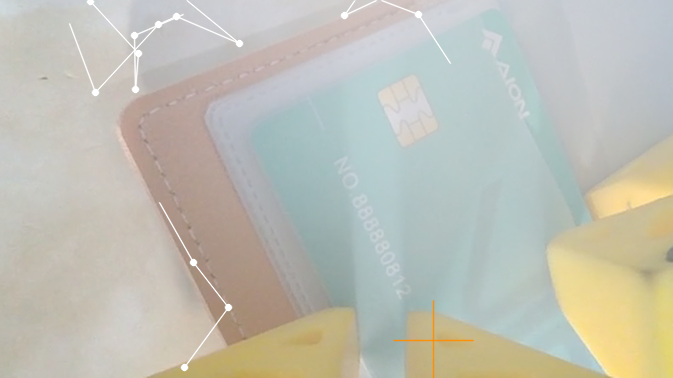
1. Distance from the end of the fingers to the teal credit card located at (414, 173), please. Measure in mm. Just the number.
29
